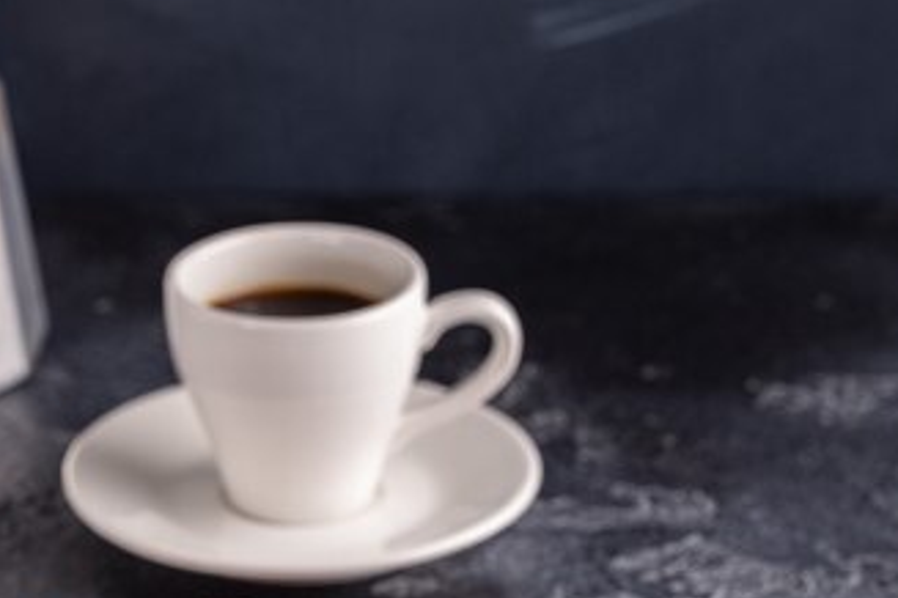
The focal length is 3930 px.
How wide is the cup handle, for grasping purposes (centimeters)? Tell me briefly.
The breadth of the cup handle is about 2.5 centimetres.
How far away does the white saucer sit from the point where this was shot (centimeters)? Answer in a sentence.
From the lens, the white saucer is about 97.7 centimetres away.
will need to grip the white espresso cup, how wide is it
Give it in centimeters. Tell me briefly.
The white espresso cup has a width of 7.3 centimetres.
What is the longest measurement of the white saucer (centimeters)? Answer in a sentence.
In real life, the white saucer is about 11.8 centimetres long.
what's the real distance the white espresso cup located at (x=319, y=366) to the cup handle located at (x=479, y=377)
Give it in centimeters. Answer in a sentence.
The segment joining the white espresso cup located at (x=319, y=366) and the cup handle located at (x=479, y=377) has a length of 5.3 centimetres.
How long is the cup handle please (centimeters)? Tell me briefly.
Tip to tip, the cup handle measures about 4.7 centimetres.
